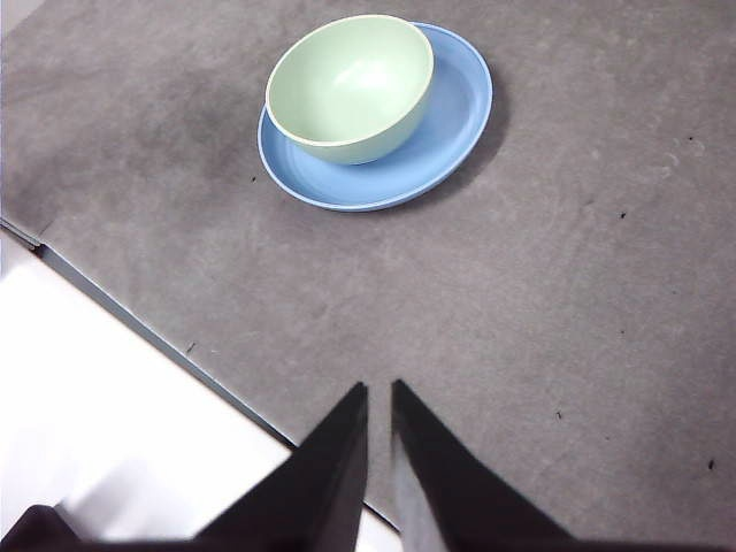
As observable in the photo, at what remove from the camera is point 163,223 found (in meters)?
0.463

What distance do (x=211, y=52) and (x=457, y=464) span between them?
57.8cm

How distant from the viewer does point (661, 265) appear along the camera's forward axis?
0.342 meters

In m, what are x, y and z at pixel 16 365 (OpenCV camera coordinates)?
(-0.299, 0.075, 0.431)

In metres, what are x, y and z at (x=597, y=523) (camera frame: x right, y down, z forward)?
(0.121, 0.137, 0.286)

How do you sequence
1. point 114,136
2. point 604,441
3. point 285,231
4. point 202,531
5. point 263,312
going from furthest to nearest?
1. point 114,136
2. point 285,231
3. point 263,312
4. point 604,441
5. point 202,531

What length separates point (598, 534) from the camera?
0.284m

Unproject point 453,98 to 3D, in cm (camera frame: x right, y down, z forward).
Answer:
(6.3, -14.6, 43.0)

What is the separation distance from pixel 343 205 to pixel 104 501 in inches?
10.54

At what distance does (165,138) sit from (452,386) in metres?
0.375

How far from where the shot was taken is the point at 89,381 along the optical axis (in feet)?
1.334

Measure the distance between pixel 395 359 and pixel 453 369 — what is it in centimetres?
4.1

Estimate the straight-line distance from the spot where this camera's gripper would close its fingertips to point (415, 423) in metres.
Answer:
0.026

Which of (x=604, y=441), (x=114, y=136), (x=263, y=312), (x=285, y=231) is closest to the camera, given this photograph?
(x=604, y=441)

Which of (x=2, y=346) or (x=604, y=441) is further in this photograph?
(x=2, y=346)

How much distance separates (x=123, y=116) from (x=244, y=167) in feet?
0.572

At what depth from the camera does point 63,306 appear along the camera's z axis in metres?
0.448

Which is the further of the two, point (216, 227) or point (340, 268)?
point (216, 227)

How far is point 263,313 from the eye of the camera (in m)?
0.396

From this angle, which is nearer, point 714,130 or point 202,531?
point 202,531

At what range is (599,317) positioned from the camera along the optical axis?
13.20 inches

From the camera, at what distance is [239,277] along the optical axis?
1.368ft

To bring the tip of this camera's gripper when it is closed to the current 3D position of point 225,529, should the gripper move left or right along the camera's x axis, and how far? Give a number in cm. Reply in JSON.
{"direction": "left", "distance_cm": 2.1}

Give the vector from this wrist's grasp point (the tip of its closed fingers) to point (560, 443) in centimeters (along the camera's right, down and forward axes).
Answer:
(10.8, 7.1, 18.5)

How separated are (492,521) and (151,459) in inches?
14.03

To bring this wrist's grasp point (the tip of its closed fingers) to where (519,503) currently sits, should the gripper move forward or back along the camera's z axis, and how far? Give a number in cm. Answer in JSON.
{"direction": "back", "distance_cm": 4.9}

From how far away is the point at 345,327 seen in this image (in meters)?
0.374
